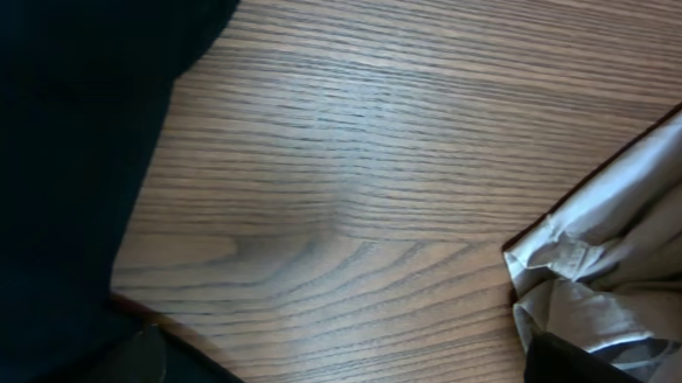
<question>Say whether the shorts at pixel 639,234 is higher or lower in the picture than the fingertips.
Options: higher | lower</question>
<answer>higher</answer>
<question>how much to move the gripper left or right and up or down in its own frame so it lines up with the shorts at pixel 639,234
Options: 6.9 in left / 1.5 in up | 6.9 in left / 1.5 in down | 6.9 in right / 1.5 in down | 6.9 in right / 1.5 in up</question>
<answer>6.9 in right / 1.5 in down</answer>
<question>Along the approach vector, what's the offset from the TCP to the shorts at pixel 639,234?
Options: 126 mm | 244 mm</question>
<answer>126 mm</answer>
